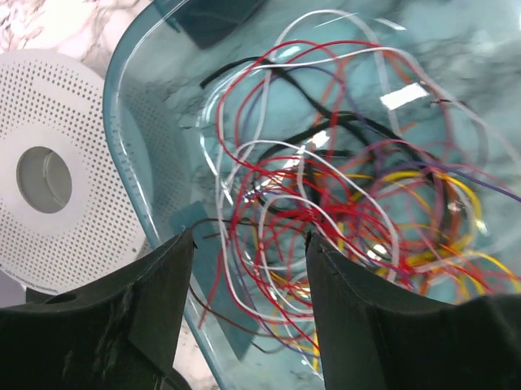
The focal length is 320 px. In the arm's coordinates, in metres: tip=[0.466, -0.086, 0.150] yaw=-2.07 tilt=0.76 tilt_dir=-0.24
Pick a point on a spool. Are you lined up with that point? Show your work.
Spool: at (71, 231)
Going straight down, the gripper lands at: (290, 201)
Gap right in the image ≈ -0.172 m
Gap up in the image ≈ -0.022 m
Image right, in the arm's axes = (cos(yaw), sin(yaw)) = (cos(-2.07), sin(-2.07)) = (-0.479, -0.878)
Image up, in the arm's axes = (-sin(yaw), cos(yaw)) = (0.878, -0.479)
Move = gap right × image right + gap up × image up = -0.172 × (-0.479, -0.878) + (-0.022) × (0.878, -0.479) = (0.063, 0.162) m
Goal = tip + move = (0.466, -0.086) + (0.063, 0.162) = (0.529, 0.076) m
Length of the move = √(0.063² + 0.162²) = 0.174 m
Lined up (within 0.02 m)? 0.174 ≥ 0.02, so no
